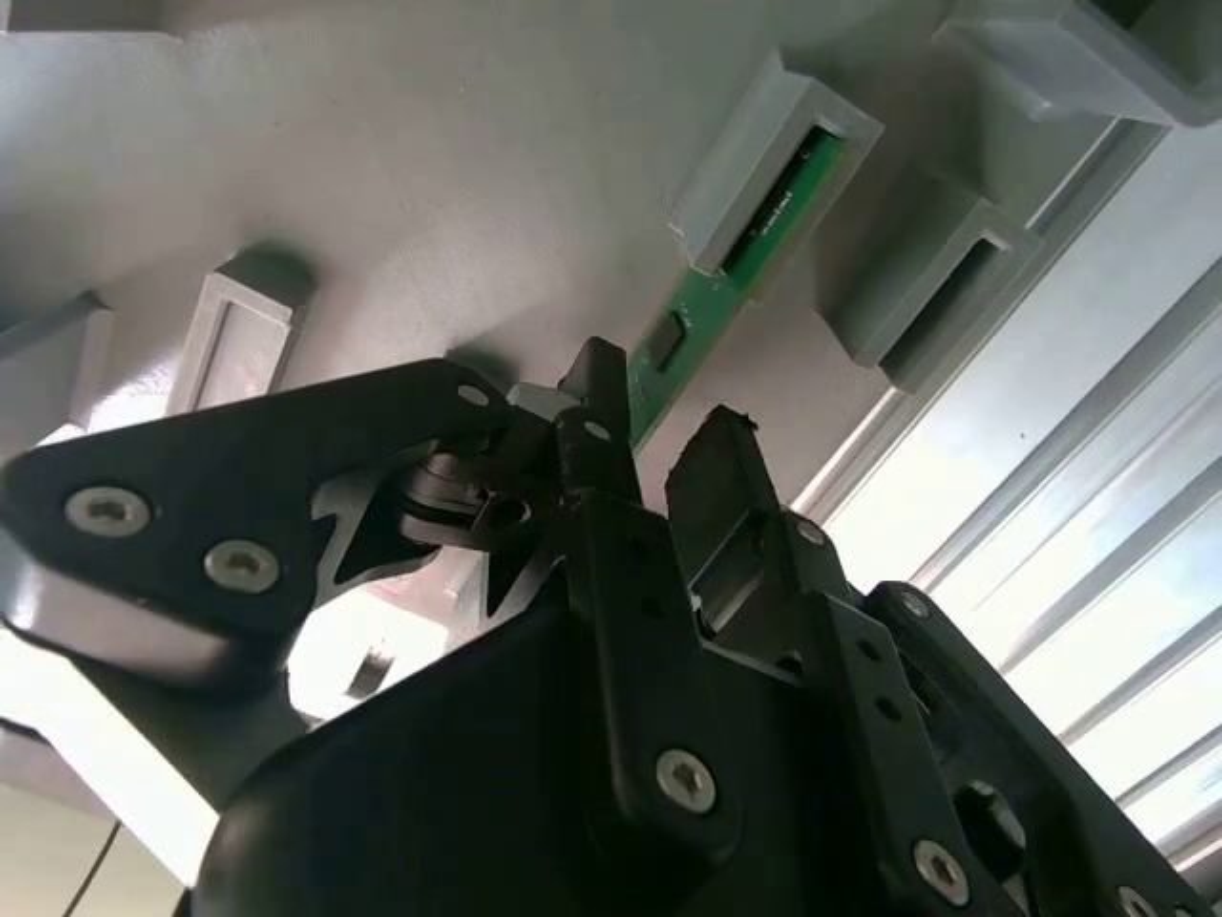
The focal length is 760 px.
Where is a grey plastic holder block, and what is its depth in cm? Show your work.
Position in the image: (787, 104)
Opposite edges: (705, 274), (829, 88)
Size in the image = sqrt((829 - 705)**2 + (274 - 88)**2) = 224 px
Actual size ~ 3.5 cm
Distance from the camera = focal length * actual size / size in the image = 760 * 3.5 / 224 = 11.9 cm
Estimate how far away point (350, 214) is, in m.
0.152
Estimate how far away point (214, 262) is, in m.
0.158
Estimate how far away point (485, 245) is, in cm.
15.5
